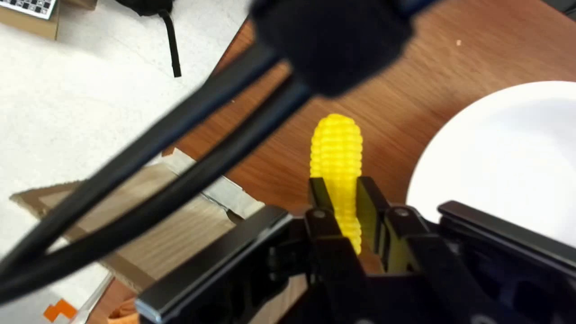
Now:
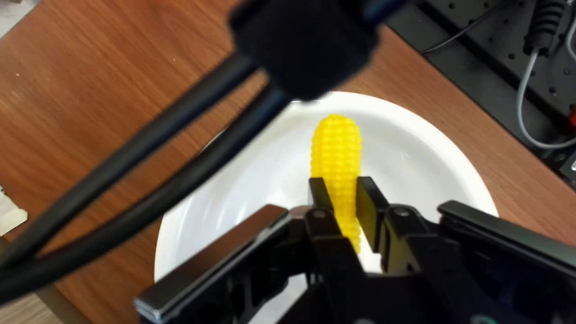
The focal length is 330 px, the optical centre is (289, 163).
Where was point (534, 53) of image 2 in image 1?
out of view
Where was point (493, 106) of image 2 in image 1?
out of view
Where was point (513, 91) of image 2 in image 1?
out of view
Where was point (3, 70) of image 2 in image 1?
[231, 115]
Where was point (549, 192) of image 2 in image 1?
out of view
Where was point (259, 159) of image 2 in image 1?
[455, 153]
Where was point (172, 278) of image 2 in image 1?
on the gripper
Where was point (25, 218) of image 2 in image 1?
hidden
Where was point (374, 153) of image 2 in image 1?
[558, 130]
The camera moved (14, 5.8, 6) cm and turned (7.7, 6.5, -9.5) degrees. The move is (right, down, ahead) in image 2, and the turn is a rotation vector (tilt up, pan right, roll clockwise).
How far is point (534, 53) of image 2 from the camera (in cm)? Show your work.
Same point in image 1: out of view, so can't triangulate
Depth ≈ 29.3 cm
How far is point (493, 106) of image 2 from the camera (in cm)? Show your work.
Same point in image 1: out of view, so can't triangulate
Depth ≈ 33.1 cm
